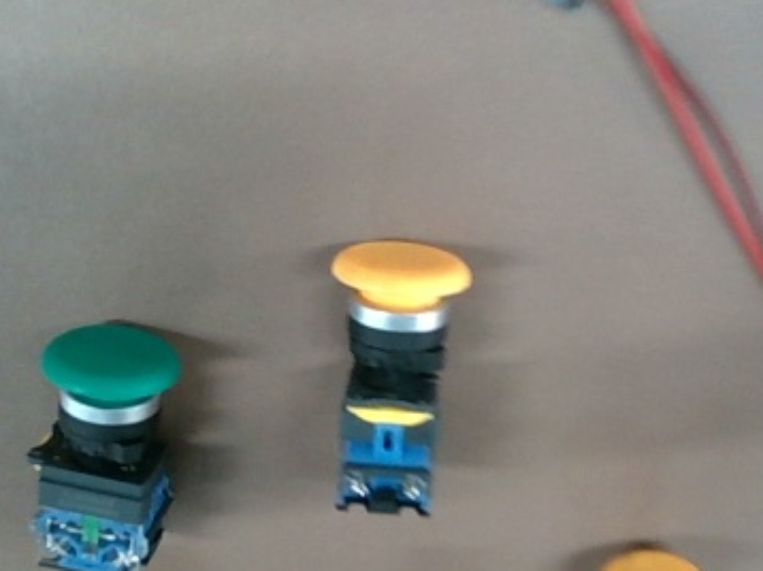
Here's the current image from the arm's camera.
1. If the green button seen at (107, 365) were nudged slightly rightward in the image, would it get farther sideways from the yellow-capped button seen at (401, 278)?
no
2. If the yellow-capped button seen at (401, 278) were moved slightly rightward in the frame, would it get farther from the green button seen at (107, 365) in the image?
yes
